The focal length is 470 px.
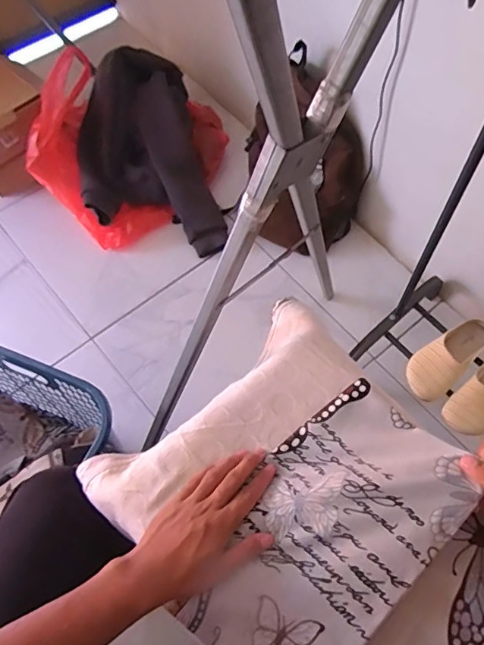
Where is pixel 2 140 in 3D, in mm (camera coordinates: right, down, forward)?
(-629, -478, 1362)

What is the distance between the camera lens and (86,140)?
1401mm

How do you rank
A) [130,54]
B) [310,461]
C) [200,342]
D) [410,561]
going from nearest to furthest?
[410,561] → [310,461] → [200,342] → [130,54]

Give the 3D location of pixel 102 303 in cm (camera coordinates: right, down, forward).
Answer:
(-36.9, -4.6, 131.1)

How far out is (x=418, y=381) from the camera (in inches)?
38.23

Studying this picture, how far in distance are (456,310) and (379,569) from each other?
38.74 inches

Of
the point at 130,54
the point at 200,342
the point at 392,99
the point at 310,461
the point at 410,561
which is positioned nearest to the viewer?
the point at 410,561

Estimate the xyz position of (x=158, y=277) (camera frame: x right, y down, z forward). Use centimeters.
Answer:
(-22.5, -12.1, 133.6)

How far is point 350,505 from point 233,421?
0.168 m

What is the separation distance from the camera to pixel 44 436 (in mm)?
1094

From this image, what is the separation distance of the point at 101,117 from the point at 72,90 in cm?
9.7

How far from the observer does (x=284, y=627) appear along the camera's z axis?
0.440 m

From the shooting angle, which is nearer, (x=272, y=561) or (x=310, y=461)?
(x=272, y=561)

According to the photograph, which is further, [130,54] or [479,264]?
[130,54]

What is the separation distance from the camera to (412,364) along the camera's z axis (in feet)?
3.272

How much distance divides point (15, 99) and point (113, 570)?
144.1 cm

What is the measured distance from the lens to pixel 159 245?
1.373m

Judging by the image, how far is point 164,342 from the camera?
1259 mm

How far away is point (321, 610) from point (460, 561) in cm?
15.9

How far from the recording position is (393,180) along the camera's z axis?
1182 millimetres

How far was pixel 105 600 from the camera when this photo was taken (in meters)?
0.410

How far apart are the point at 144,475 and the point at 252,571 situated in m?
0.159

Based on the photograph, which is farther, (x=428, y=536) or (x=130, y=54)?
(x=130, y=54)
